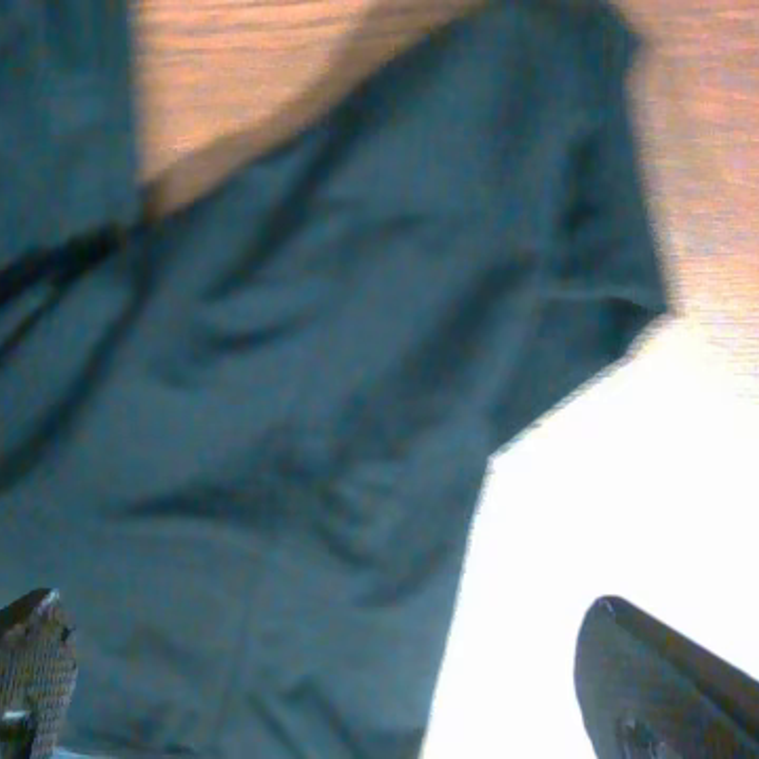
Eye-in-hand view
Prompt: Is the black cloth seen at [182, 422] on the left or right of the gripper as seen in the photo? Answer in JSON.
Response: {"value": "left"}

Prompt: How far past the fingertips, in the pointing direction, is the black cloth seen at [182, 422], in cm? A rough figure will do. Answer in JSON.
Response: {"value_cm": 18}

